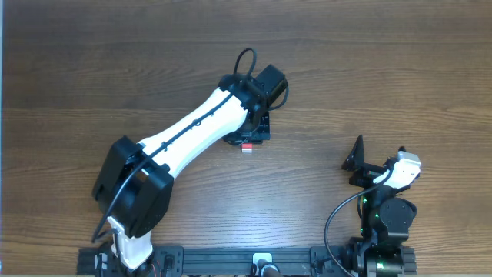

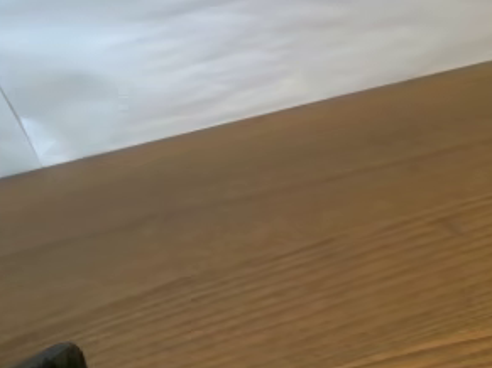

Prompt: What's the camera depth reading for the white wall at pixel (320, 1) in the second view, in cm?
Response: 56.9 centimetres

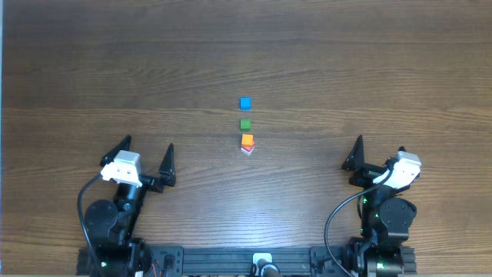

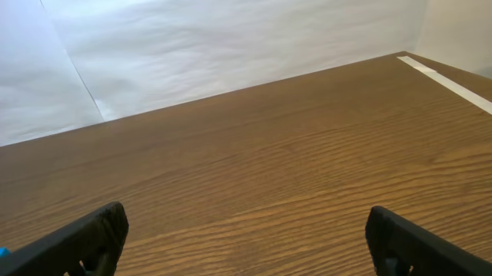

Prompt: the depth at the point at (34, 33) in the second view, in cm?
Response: 58.7 centimetres

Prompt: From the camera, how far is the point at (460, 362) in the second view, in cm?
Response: 28.2 centimetres

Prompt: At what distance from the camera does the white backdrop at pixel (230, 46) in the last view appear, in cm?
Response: 56.4 centimetres

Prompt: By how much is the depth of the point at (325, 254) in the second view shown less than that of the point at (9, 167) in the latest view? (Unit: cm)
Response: 10.3 centimetres

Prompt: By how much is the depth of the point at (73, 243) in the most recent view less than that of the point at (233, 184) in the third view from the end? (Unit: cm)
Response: 44.2 centimetres

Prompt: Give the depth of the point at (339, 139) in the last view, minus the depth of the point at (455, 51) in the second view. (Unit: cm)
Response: -19.6 centimetres

